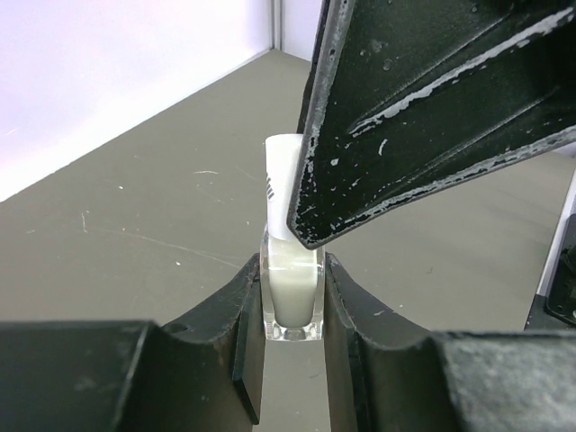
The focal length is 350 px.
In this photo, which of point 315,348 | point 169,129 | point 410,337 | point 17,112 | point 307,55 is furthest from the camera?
point 307,55

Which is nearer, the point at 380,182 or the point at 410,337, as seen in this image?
the point at 410,337

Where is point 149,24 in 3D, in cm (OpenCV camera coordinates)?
(-26.0, -34.9, 63.3)

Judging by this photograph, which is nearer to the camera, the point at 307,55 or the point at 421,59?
the point at 421,59

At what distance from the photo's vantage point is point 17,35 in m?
0.487

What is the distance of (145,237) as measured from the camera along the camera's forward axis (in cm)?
49.9

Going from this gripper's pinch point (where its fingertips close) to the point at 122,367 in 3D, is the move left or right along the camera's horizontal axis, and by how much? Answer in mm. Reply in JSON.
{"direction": "left", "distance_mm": 17}

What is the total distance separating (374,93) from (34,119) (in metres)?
0.649

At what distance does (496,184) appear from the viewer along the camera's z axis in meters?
0.587

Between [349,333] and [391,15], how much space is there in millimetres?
66

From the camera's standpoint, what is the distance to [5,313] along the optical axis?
0.421 meters

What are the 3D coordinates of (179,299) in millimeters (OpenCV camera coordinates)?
(-141, 103, 438)

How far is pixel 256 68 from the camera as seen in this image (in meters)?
0.828

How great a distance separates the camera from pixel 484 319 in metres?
0.428

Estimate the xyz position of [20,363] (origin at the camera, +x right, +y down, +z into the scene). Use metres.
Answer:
(-0.025, 0.013, 0.032)

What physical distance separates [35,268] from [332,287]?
1.653 ft

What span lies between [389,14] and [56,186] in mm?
634

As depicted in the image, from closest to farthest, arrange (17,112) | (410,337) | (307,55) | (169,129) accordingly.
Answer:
(410,337)
(17,112)
(169,129)
(307,55)

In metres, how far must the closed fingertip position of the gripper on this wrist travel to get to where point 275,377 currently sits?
0.278

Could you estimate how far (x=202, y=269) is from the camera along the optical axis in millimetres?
466

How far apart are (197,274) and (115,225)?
156mm

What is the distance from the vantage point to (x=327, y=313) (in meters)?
0.112

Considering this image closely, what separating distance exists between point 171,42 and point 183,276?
1.598 feet

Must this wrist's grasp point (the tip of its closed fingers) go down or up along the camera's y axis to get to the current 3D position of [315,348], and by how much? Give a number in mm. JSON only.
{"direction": "down", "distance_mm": 132}

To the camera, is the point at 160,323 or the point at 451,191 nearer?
the point at 160,323

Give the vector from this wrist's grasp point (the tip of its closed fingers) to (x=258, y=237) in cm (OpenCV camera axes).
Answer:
(-4.9, 1.0, 35.4)

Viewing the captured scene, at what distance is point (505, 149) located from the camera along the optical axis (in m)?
0.081
